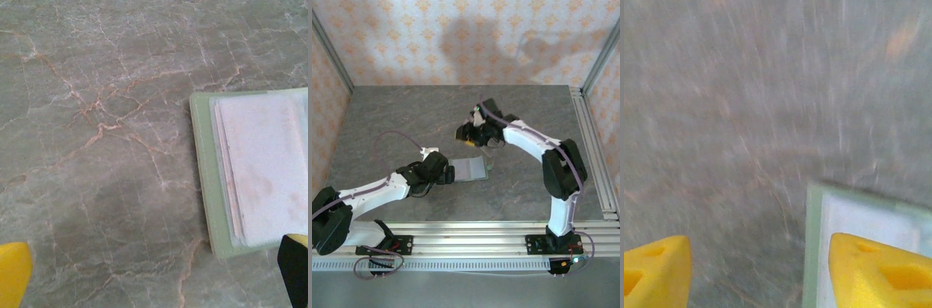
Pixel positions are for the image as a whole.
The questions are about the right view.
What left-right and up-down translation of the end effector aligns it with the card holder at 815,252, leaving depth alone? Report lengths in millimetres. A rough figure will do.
44 to the right / 108 down
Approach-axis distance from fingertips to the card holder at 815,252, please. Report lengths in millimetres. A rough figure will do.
97
